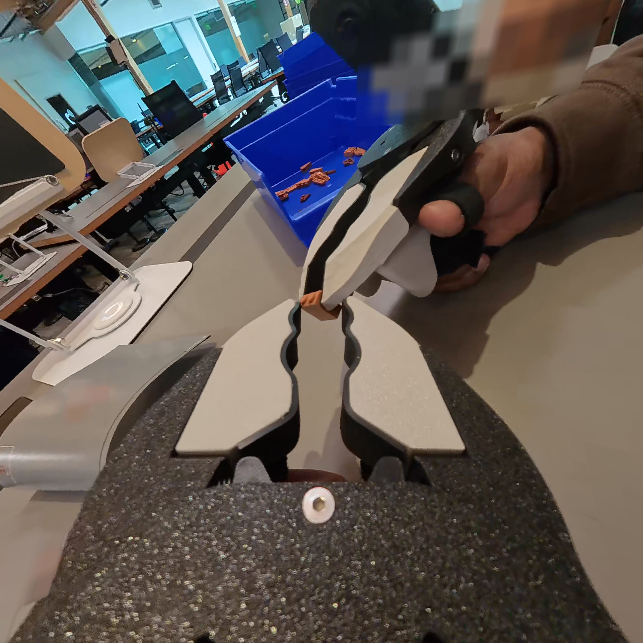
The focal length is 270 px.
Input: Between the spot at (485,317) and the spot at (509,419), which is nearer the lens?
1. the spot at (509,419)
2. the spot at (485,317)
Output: 1. the spot at (509,419)
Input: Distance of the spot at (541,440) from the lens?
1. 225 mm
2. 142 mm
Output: 2. 142 mm
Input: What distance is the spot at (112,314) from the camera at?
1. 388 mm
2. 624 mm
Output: 1. 388 mm
